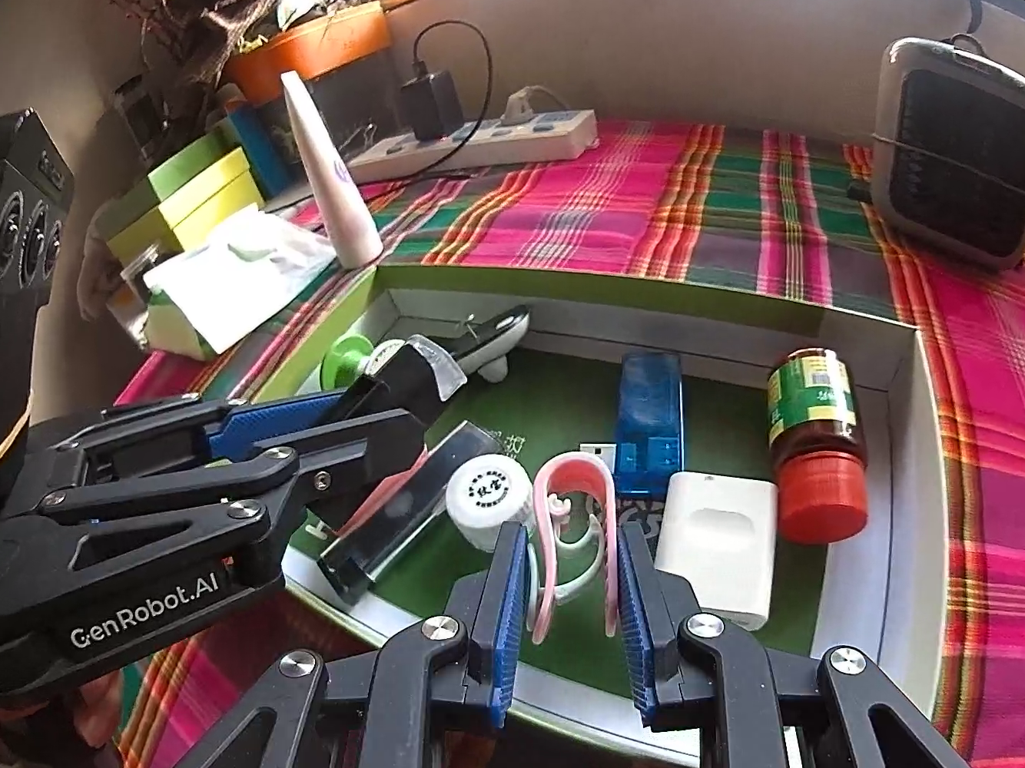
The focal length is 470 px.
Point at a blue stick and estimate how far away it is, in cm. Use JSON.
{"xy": [648, 422], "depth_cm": 15.1}
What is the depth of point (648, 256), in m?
0.240
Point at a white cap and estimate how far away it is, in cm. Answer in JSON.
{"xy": [490, 491], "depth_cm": 14.0}
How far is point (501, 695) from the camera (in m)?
0.068
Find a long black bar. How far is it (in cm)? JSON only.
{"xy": [408, 510], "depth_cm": 15.2}
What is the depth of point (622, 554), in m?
0.104
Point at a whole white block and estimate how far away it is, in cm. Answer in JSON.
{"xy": [717, 548], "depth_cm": 11.6}
